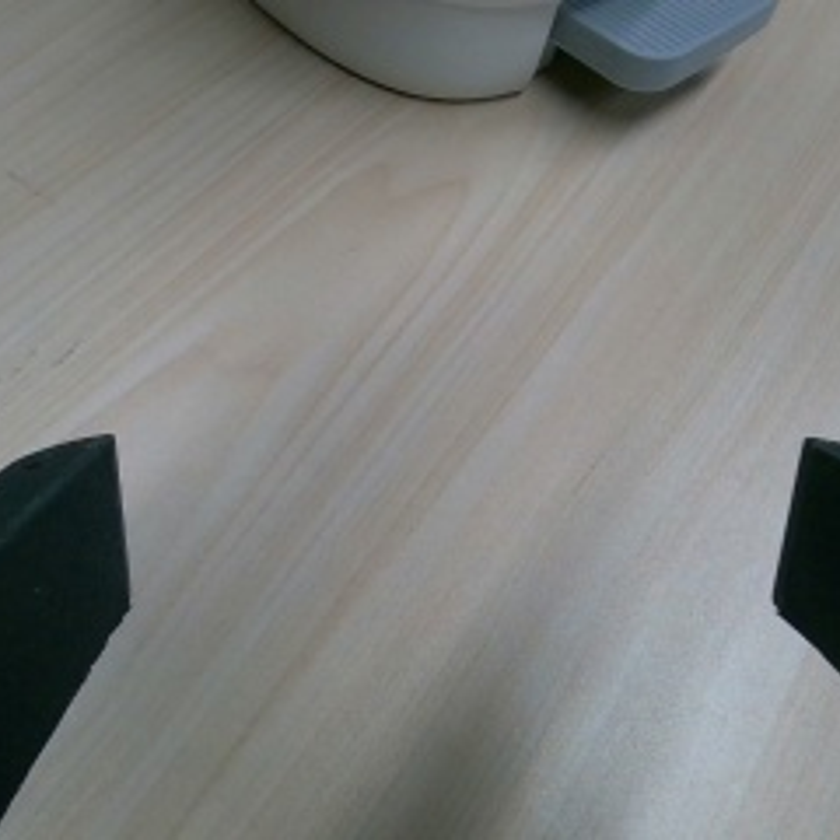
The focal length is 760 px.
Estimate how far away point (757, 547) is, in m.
0.170
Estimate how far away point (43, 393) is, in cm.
17.5
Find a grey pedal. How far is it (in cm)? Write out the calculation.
Position in the image: (645, 43)
Edges: (554, 45), (736, 45)
Size in pixels = 736 - 554 = 182 px
Real size ≈ 5.3 cm
Depth = focal length · real size / size in pixels = 760 · 5.3 / 182 = 22.1 cm
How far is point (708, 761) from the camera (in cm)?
14.8
